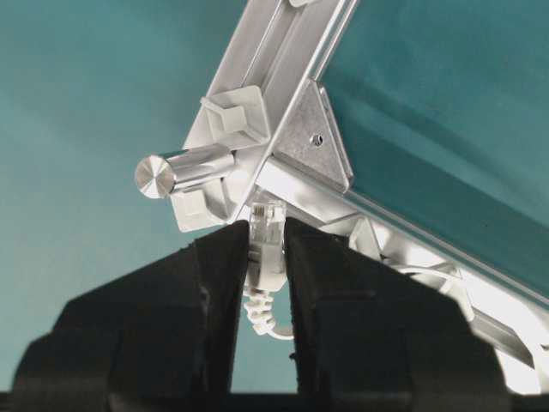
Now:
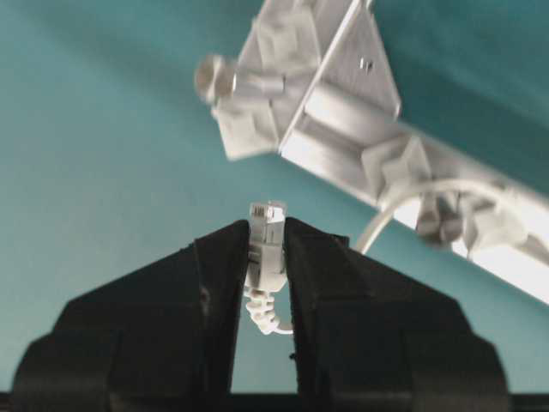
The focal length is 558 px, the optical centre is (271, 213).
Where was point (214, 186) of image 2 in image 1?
[170, 249]
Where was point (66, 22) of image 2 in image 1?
[20, 83]
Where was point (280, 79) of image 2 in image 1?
[231, 154]
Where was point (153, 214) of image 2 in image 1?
[111, 276]
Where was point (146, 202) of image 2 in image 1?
[103, 264]
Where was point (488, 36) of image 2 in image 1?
[437, 107]
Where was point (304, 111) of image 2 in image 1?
[255, 185]
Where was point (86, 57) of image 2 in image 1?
[40, 119]
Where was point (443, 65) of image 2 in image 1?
[395, 135]
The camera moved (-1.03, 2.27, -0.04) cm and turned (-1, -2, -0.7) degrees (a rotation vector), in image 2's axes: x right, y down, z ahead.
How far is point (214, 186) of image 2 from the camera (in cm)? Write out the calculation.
Match in image 1: (170, 249)
Lens distortion: small
With the camera's turn undone = (170, 249) rotated by (1, 2, 0.7) degrees = (190, 238)
Shift in y = 238 - 186 = 52 px
Pixels from centre = 238 - 213 = 25 px
Depth = (focal length · move down - pixels from centre · move ahead) / shift = (558 · 2.27 - 25 · (-0.04)) / 52 = (1266.66 - (-1)) / 52 = 1267.66 / 52 = 24.4 cm
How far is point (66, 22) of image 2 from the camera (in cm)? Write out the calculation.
Match in image 1: (20, 83)
Lens distortion: small
With the camera's turn undone = (20, 83) rotated by (1, 2, 0.7) degrees = (44, 72)
Shift in y = 72 - 22 = 50 px
Pixels from centre = 72 - 213 = -141 px
Depth = (focal length · move down - pixels from centre · move ahead) / shift = (558 · 2.27 - (-141) · (-0.04)) / 50 = (1266.66 - 5.64) / 50 = 1261.02 / 50 = 25.2 cm
